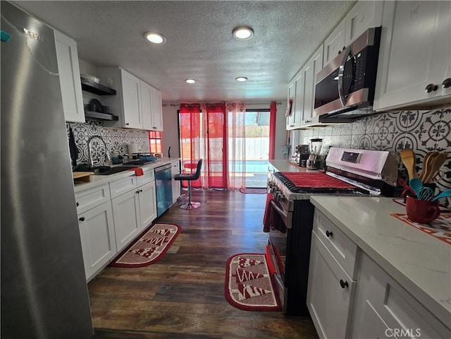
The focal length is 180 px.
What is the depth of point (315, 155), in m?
2.176
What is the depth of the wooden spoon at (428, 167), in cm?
88.8
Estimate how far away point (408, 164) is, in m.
0.957
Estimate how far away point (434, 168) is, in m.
0.862
